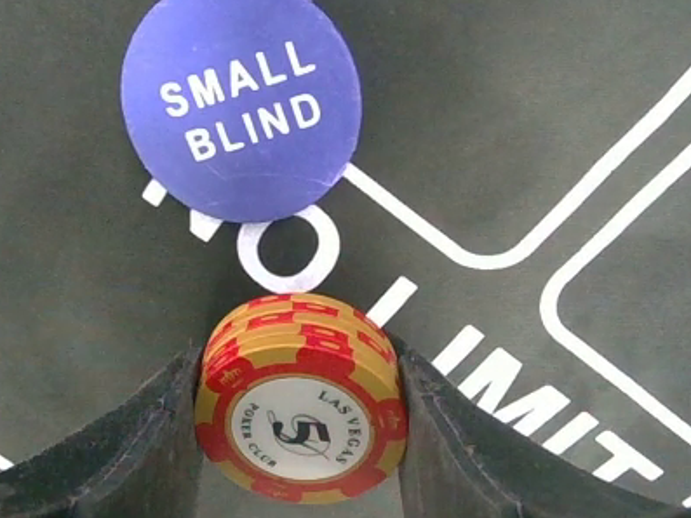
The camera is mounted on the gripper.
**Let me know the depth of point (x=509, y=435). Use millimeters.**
96 mm

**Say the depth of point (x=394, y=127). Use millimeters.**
134 mm

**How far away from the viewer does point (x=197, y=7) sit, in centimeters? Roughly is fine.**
13 cm

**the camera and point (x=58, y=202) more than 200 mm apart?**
no

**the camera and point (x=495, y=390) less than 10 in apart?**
yes

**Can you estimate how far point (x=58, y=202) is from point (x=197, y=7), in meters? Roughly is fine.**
0.05 m

